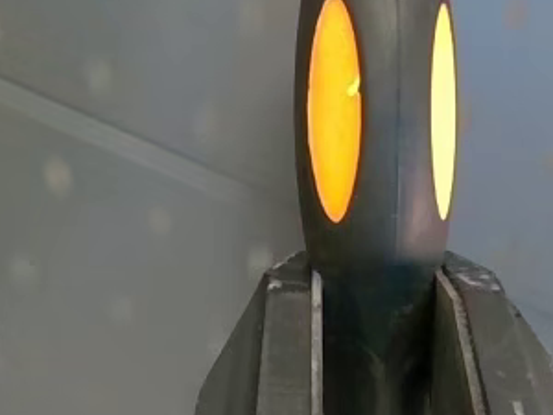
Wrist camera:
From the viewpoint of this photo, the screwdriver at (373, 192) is 110 mm away.
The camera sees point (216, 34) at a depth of 159 mm.
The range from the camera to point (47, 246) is 172 mm.
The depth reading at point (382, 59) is 108 mm.
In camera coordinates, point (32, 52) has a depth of 160 mm.
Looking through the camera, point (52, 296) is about 176 mm away.
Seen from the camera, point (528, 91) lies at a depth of 161 mm.
